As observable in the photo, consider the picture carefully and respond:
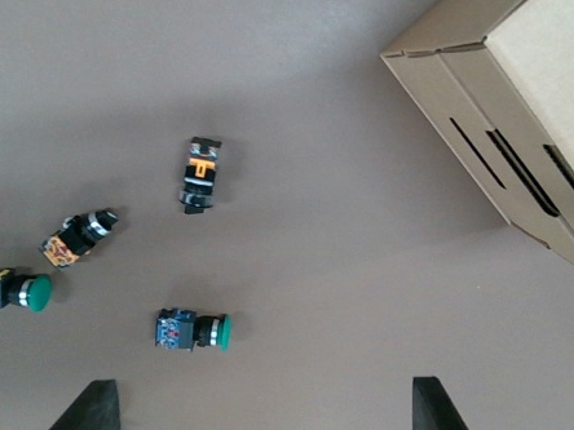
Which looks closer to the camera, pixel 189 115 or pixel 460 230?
pixel 189 115

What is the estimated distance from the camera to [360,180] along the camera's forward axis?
53.1cm

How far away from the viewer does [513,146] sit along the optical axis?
1.133 feet

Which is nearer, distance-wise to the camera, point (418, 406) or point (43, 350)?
point (418, 406)

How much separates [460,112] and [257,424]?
433mm

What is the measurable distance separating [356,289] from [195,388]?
220mm

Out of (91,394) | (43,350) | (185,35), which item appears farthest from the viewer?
(43,350)

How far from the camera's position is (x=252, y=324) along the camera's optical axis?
1.874 feet

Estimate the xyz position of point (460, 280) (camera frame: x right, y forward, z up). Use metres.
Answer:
(0.199, 0.569, -0.075)

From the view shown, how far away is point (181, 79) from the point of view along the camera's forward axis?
0.494 meters

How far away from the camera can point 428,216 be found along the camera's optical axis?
546 mm

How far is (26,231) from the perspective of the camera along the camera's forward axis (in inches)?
20.81

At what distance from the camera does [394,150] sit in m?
0.524

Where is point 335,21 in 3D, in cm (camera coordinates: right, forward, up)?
(4.8, 48.5, 19.1)

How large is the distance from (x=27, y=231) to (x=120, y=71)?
0.643 feet

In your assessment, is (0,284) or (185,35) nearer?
(185,35)

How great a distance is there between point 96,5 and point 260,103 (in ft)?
0.589

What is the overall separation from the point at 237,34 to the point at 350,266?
0.895 feet

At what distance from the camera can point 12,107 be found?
19.41 inches

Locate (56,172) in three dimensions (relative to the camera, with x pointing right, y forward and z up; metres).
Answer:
(-0.235, 0.513, 0.044)

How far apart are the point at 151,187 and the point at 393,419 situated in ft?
1.317

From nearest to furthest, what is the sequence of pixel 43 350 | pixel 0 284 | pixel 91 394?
pixel 91 394 < pixel 0 284 < pixel 43 350

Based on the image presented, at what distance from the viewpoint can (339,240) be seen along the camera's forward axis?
21.59 inches
